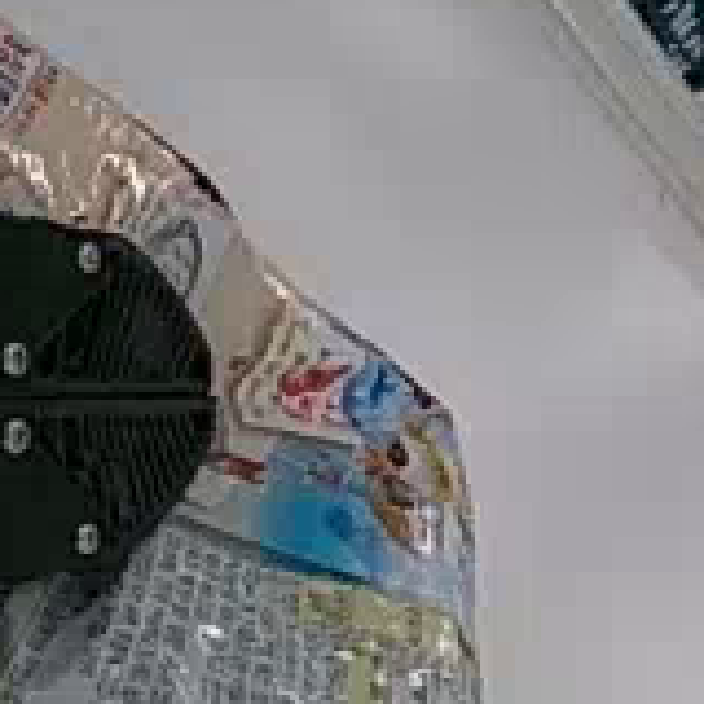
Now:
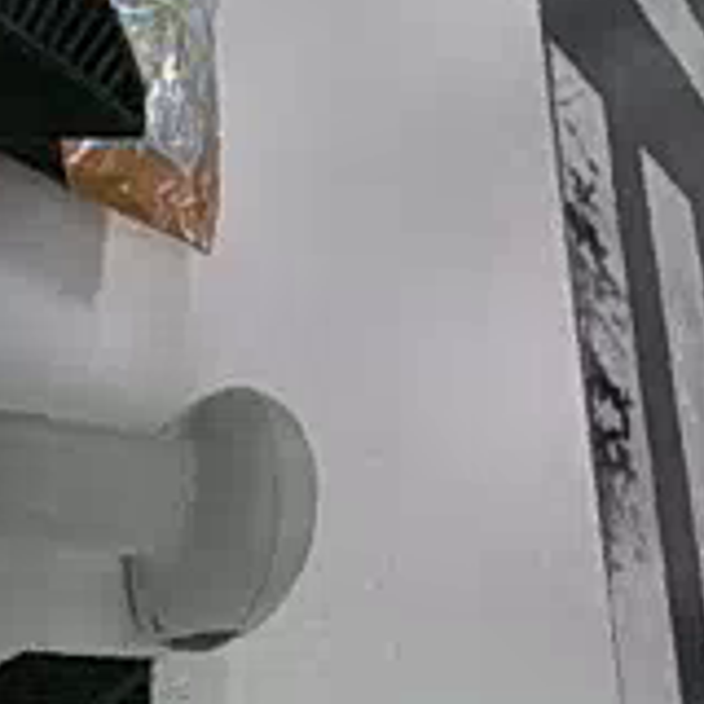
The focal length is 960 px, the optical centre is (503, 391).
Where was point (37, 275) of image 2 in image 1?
out of view
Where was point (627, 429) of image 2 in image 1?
out of view
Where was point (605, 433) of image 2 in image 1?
out of view
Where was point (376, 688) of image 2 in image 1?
out of view
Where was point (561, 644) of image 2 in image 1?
out of view
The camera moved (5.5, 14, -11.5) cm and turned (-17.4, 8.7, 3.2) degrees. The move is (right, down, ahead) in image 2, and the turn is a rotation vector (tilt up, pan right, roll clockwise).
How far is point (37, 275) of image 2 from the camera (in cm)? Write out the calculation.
Same point in image 1: out of view, so can't triangulate
Estimated depth ≈ 28.0 cm
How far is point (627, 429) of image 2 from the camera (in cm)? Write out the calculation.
Same point in image 1: out of view, so can't triangulate
Estimated depth ≈ 279.0 cm
